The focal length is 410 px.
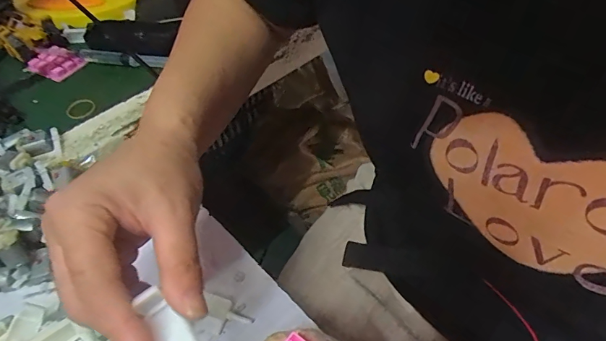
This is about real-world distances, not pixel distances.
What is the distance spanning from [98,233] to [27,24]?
0.50 meters

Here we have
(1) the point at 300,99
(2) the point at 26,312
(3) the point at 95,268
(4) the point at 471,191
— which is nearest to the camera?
(3) the point at 95,268

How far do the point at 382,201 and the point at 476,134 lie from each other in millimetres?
212

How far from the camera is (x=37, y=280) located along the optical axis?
316mm

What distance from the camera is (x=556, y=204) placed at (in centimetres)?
18.2

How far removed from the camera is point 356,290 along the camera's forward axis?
0.39 metres

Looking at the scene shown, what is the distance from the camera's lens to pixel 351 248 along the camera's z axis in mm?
373

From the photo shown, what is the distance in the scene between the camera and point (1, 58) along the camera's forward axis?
0.54m

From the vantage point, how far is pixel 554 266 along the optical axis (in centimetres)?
20.4

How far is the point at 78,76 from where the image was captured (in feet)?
1.64

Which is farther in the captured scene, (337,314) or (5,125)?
(5,125)

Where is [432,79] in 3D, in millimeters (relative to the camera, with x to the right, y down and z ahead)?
(67, -47, 212)

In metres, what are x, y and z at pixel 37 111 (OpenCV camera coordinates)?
(-0.305, -0.068, 0.473)

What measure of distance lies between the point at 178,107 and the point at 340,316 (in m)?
0.24

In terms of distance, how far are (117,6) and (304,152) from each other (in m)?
0.47

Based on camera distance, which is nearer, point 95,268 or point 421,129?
point 95,268

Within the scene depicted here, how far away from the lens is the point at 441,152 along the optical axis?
21.4cm

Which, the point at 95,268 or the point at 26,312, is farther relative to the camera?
the point at 26,312

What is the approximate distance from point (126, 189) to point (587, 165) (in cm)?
20.8

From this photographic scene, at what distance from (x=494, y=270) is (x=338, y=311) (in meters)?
0.14

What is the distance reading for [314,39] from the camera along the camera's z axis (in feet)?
1.76

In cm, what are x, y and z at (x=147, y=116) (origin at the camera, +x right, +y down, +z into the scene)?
(-10.1, -3.5, 26.7)

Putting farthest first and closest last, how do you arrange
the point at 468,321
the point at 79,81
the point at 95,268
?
the point at 79,81, the point at 468,321, the point at 95,268
